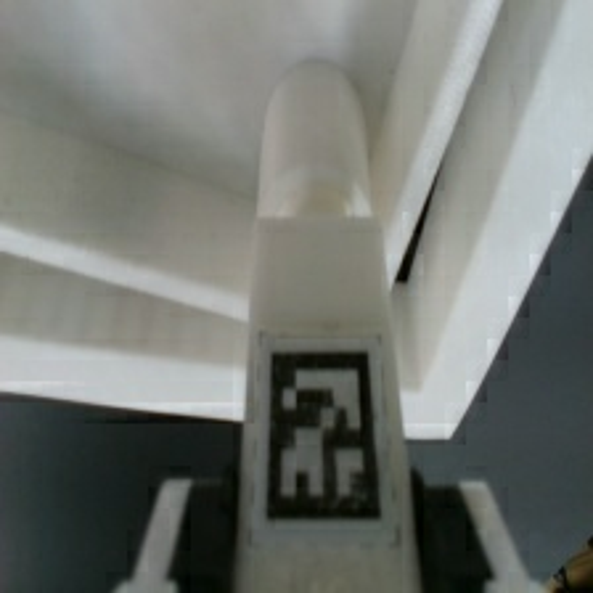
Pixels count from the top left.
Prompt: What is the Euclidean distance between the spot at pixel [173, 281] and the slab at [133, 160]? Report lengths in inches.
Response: roughly 1.2 in

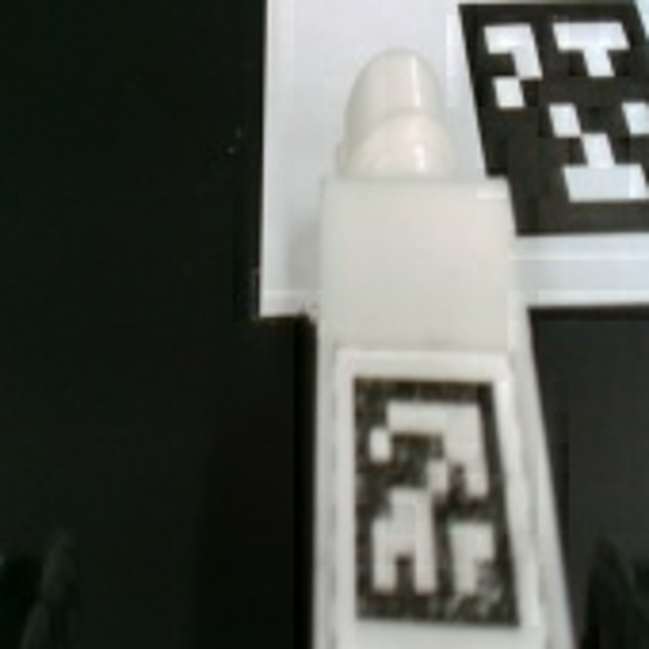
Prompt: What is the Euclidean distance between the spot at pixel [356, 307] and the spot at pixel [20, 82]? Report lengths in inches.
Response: roughly 4.2 in

